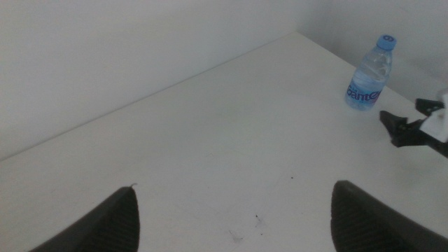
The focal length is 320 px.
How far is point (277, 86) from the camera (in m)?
0.757
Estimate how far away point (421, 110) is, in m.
0.583
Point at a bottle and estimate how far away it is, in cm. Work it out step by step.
Position in the image: (369, 73)
Edges: (352, 108), (393, 37)
Size in the image = sqrt((393 - 352)^2 + (108 - 37)^2) = 82 px
True size ≈ 16.1 cm
Distance from the camera = focal length * true size / size in the image = 320 * 16.1 / 82 = 62.8 cm
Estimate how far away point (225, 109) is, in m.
0.707
